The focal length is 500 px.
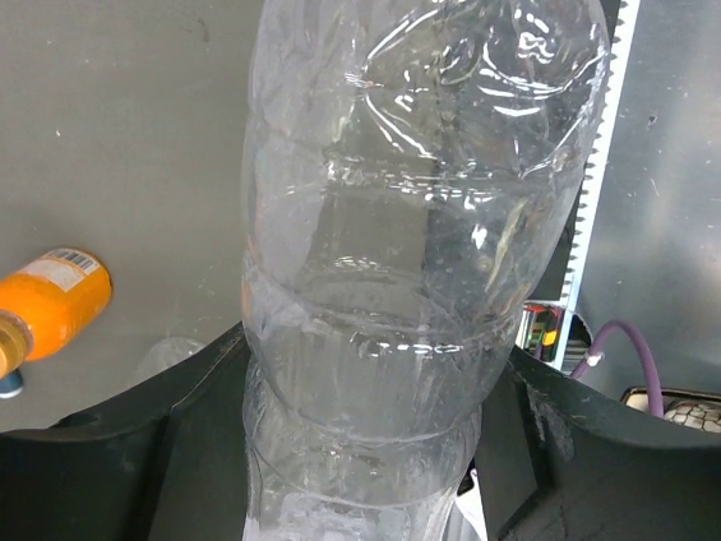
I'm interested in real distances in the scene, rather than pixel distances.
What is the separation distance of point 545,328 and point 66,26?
434 mm

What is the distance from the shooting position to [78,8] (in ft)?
1.115

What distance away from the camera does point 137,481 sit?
7.0 centimetres

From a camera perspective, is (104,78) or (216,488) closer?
(216,488)

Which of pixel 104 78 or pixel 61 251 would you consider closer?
pixel 104 78

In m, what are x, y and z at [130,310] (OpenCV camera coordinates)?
(-0.197, 0.034, 0.427)

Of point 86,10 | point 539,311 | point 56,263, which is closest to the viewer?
point 86,10

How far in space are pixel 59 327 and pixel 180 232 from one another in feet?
0.361

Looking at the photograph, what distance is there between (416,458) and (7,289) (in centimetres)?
34.1

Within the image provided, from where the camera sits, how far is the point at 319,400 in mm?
113

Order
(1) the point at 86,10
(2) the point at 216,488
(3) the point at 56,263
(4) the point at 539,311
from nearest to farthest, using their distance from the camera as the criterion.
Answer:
(2) the point at 216,488
(1) the point at 86,10
(3) the point at 56,263
(4) the point at 539,311

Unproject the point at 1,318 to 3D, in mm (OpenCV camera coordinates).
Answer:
(-233, 31, 322)

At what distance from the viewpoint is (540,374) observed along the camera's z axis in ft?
0.325

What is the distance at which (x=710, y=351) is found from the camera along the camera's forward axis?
1.412 feet

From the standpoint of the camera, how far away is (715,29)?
33.8 centimetres

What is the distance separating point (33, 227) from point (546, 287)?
16.58 inches

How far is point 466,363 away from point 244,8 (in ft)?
1.055

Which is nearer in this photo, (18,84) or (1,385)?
(18,84)

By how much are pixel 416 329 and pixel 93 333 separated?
0.411m

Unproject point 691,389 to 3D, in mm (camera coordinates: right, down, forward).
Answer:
(286, 103, 428)

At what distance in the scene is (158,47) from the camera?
1.145 ft

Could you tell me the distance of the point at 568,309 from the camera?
41.9cm

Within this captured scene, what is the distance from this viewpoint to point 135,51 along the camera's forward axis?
1.149 ft
